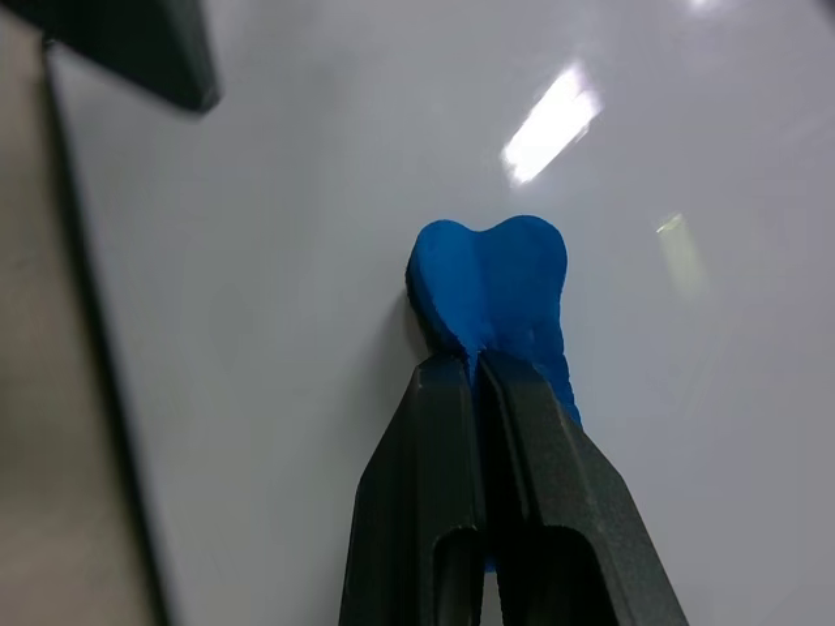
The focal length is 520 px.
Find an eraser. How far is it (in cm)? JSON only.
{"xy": [488, 279], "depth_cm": 11.2}
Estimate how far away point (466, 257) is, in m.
0.114
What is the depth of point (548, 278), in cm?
10.9
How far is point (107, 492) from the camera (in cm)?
11.2
